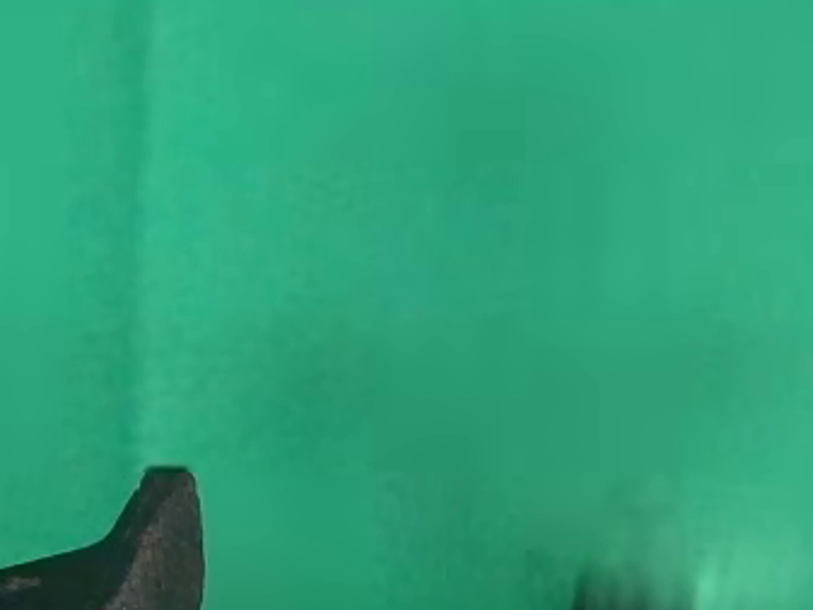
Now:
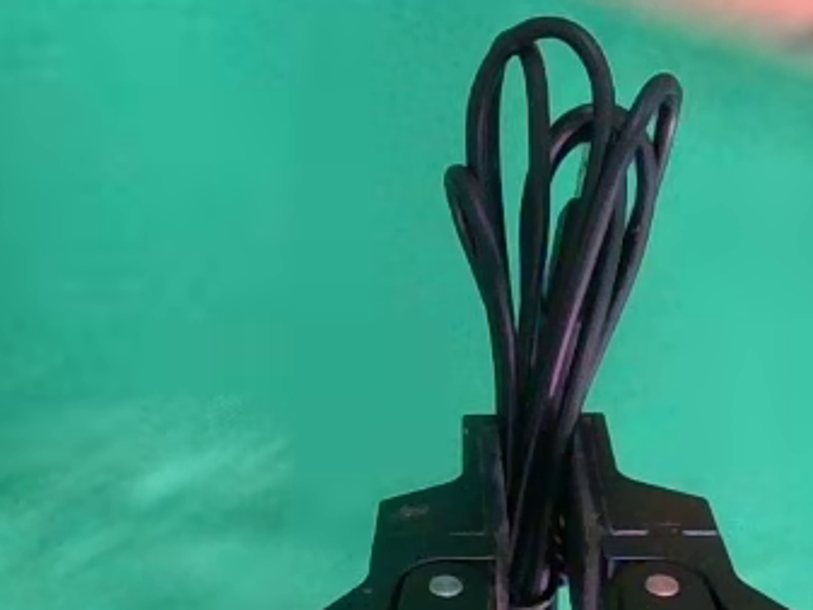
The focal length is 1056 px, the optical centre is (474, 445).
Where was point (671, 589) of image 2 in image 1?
on the gripper
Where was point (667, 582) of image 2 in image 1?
on the gripper
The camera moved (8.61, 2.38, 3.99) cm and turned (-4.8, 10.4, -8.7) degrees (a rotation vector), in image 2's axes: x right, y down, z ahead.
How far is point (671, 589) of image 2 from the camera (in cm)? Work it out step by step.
In image 1: it moves with the camera, so can't triangulate
Estimated depth ≈ 11.4 cm
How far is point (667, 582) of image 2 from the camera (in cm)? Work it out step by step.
In image 1: it moves with the camera, so can't triangulate
Estimated depth ≈ 11.5 cm
